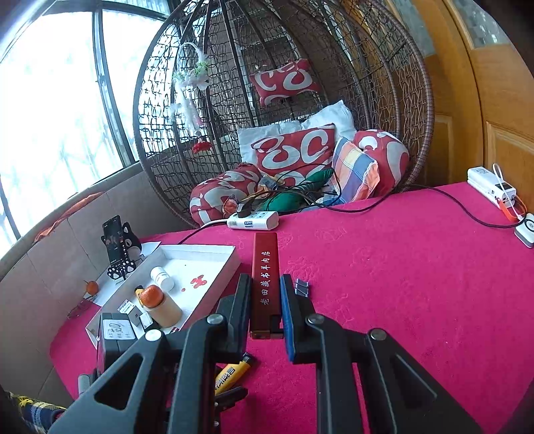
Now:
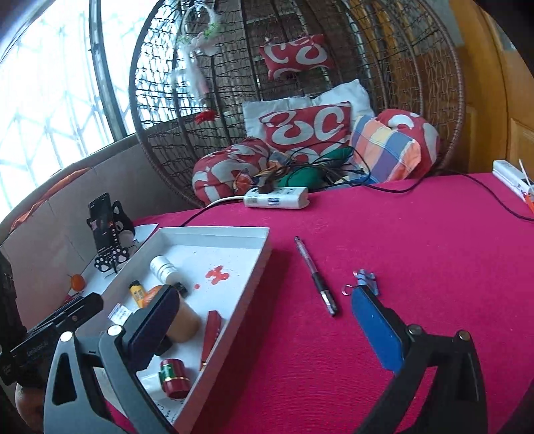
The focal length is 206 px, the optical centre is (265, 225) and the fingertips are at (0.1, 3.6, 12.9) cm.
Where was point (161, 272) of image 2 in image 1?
[157, 279]
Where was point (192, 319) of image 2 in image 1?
[176, 312]
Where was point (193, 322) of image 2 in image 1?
[177, 314]
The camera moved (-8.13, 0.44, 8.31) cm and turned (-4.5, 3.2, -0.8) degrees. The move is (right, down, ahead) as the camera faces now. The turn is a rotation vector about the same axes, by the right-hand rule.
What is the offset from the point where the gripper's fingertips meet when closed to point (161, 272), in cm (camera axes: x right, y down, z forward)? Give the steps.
In image 1: (157, 279)
Lens distortion: too large to triangulate
Estimated depth ~ 27.8 cm
Right of the camera ~ -15.8 cm
Down from the camera ~ 7.2 cm
From the fingertips = (right, down, depth) - fingertips = (-15.8, 7.2, 27.8) - (0.1, 3.6, 12.9) = (-15.9, 3.6, 14.9) cm
Would the fingertips close on that exact spot? no
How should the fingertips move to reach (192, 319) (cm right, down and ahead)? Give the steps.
In image 1: (176, 312)
Lens distortion: too large to triangulate
Estimated depth ~ 21.3 cm
Right of the camera ~ -8.5 cm
Down from the camera ~ 11.1 cm
From the fingertips = (right, down, depth) - fingertips = (-8.5, 11.1, 21.3) - (0.1, 3.6, 12.9) = (-8.6, 7.5, 8.4) cm
Would the fingertips close on that exact spot? no
